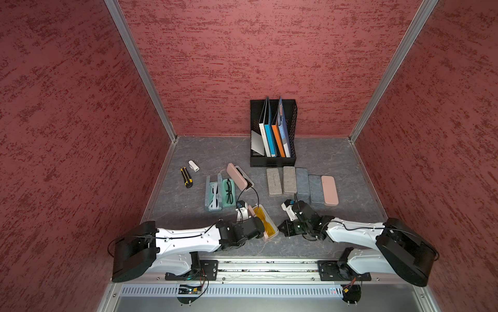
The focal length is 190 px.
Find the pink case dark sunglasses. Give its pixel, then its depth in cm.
(244, 184), 92.6 cm
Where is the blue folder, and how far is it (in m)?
(286, 143), 0.947 m
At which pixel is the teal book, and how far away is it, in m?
(271, 143), 0.949 m
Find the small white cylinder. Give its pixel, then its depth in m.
(193, 165), 1.053 m
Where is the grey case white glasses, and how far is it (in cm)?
(213, 190), 96.1 cm
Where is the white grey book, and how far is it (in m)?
(258, 144), 1.114 m
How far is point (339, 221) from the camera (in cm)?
61.0
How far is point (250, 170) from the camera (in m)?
1.07
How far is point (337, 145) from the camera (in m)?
1.20
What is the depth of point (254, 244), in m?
0.82
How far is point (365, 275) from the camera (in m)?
0.74
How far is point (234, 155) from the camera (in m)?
1.14
